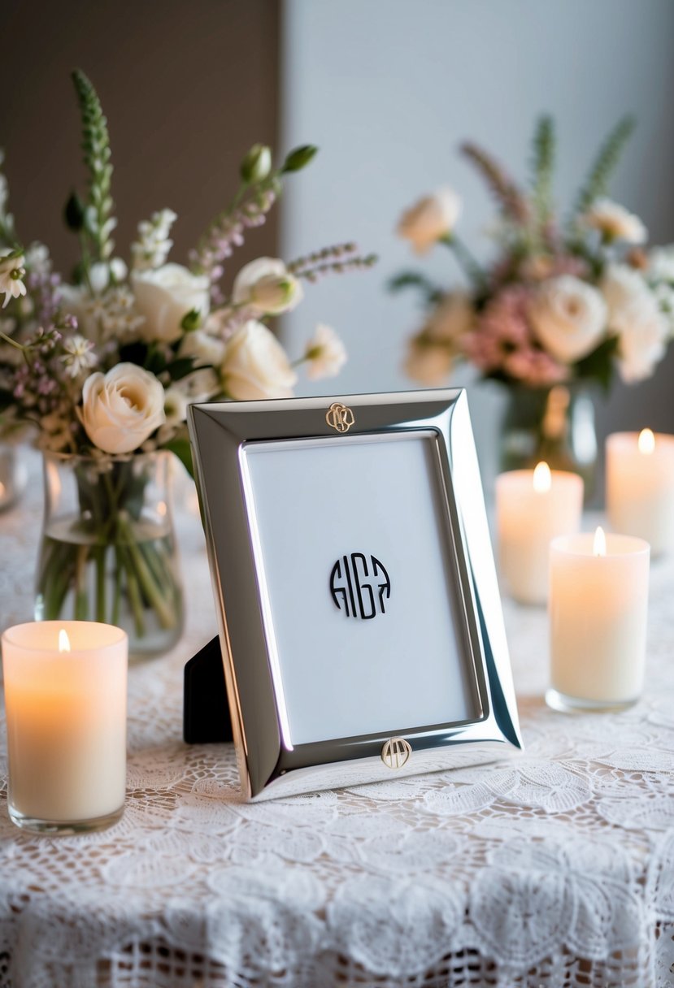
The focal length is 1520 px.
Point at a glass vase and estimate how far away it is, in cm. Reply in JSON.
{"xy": [111, 548], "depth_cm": 101.5}
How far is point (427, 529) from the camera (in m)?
0.91
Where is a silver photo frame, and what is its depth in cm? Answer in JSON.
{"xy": [352, 588], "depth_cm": 88.3}
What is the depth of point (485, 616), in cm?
90.6
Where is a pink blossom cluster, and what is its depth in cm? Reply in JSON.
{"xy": [229, 238], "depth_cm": 100.9}
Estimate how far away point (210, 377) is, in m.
1.00
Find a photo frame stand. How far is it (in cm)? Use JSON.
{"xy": [206, 698], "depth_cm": 90.6}
